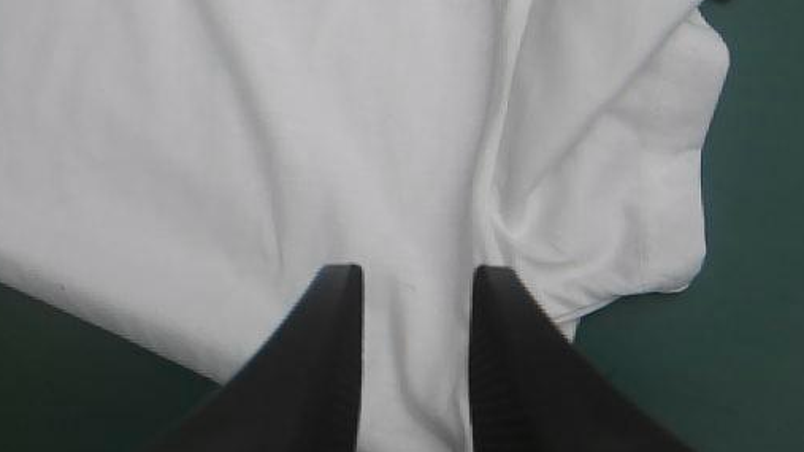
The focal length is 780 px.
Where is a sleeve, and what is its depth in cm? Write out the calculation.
Location: (619, 76)
Opposite edges: (523, 36), (727, 65)
Apparent size = sqrt((727 - 523)**2 + (65 - 36)**2) = 206 px
Physical size ~ 7.9 cm
Distance = focal length * physical size / apparent size = 780 * 7.9 / 206 = 29.9 cm
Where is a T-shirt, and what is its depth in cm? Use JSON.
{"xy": [248, 29], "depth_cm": 34.2}
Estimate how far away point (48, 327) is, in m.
0.321
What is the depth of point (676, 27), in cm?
31.2
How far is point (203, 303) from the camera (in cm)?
31.2
